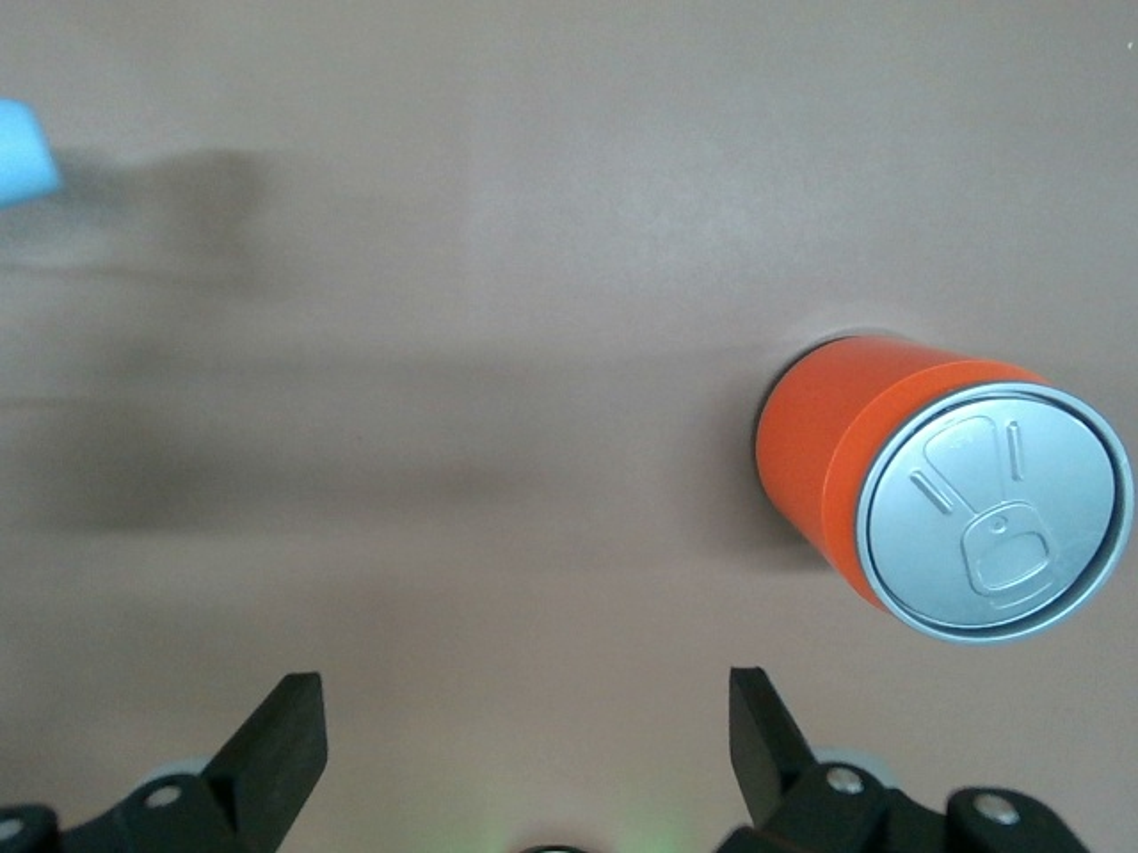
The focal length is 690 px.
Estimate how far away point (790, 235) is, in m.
0.565
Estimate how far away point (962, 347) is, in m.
0.587
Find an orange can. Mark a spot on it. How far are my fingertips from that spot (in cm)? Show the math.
Where the fingertips would meet: pixel (528, 679), depth ≈ 16.4 cm
Orange can: pixel (962, 487), depth ≈ 40.5 cm
Ahead = object depth - fingertip depth = 40.5 - 16.4 = 24.1 cm
Right of the fingertips ≈ 24.1 cm
Down from the fingertips ≈ -2.5 cm
Distance = sqrt(ahead^2 + right^2 + down^2) = sqrt(24.1^2 + 24.1^2 + (-2.5)^2) = 34.2 cm
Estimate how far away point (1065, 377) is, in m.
0.592
